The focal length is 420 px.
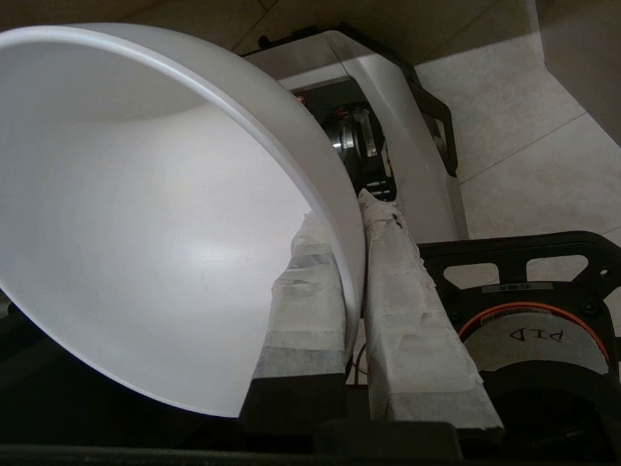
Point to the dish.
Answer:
(114, 214)

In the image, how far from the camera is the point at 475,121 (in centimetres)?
100.2

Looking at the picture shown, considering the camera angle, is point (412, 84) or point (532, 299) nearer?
point (532, 299)

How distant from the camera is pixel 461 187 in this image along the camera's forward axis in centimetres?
110.2

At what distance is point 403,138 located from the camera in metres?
0.802

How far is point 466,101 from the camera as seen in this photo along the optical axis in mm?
980

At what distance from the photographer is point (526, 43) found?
2.907 feet

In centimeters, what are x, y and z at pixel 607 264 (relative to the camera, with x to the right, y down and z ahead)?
(18.5, 2.0, 25.3)

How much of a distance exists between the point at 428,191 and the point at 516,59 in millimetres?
359

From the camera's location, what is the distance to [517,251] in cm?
26.8

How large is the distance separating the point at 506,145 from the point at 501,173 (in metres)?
0.077

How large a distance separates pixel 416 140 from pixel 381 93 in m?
0.115

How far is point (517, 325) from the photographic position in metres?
0.236

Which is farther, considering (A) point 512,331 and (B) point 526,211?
(B) point 526,211

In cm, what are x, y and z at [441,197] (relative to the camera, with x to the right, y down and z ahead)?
(28.2, -7.6, 88.9)

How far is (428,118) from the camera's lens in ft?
2.661

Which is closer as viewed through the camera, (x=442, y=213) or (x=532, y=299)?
(x=532, y=299)

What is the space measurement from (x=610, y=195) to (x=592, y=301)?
3.465 feet
